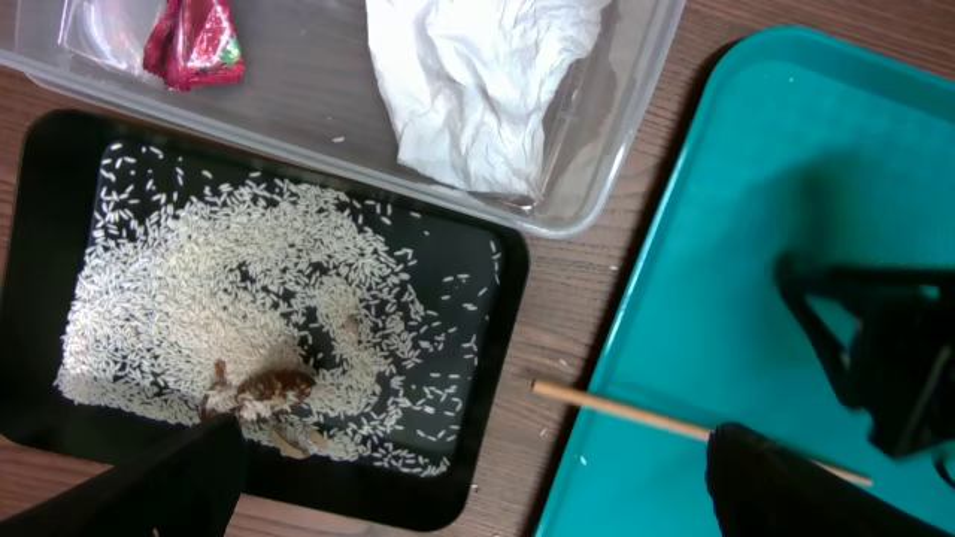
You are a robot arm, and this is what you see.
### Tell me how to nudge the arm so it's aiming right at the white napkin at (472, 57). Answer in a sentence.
Move the gripper 0.3 centimeters to the left and 6.1 centimeters up.

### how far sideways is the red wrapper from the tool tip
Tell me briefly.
15.4 centimeters to the left, approximately.

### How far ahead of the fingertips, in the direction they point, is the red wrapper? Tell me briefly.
About 21.5 centimeters.

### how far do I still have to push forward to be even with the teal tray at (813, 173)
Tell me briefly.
Estimated 22.4 centimeters.

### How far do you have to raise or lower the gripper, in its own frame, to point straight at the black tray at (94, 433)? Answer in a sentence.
The TCP, moving up or down in the gripper's own frame to center on the black tray at (94, 433), needs to go 15.5 centimeters down.

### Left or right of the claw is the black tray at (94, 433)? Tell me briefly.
Should be left.

